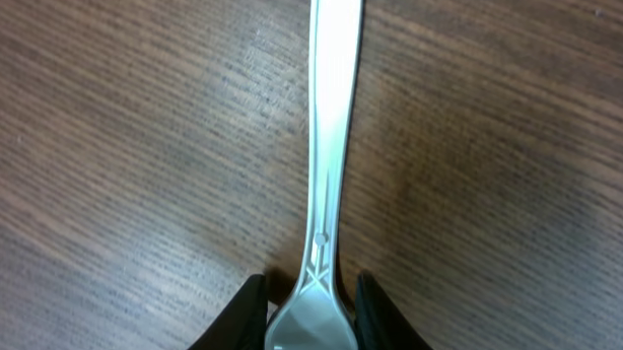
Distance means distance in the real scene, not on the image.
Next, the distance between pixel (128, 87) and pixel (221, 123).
1.2 inches

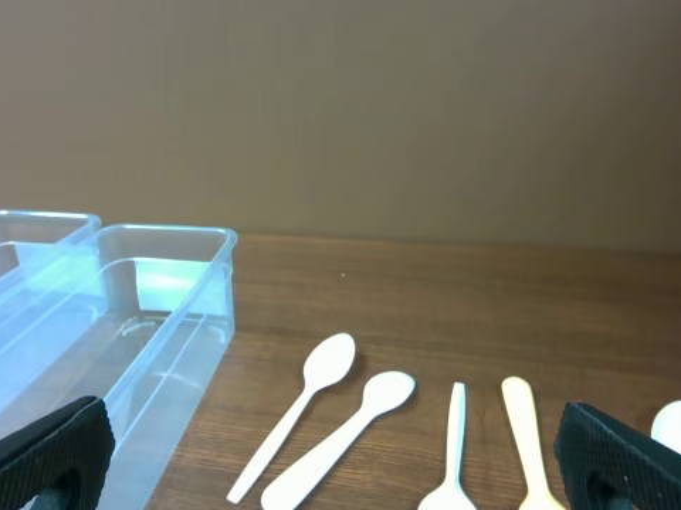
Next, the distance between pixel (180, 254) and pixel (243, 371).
4.7 inches

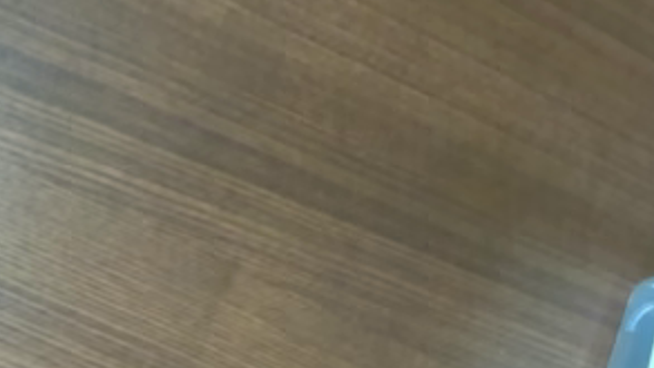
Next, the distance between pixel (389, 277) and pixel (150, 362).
4.0 inches

